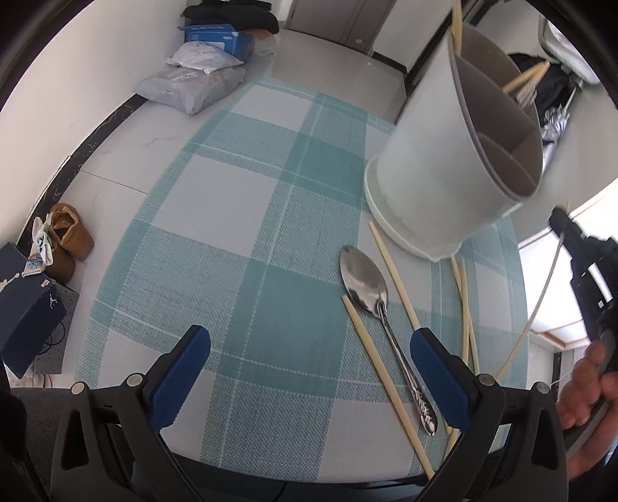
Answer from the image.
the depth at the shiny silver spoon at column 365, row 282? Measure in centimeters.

around 16.5 centimeters

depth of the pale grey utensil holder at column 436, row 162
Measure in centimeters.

around 11.5 centimeters

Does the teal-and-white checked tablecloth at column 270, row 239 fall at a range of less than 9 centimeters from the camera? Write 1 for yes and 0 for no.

0

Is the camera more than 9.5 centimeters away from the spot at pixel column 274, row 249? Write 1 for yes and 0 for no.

1

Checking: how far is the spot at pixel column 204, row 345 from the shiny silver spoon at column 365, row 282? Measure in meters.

around 0.114 meters

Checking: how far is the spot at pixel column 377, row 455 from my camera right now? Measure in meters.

around 0.119 meters

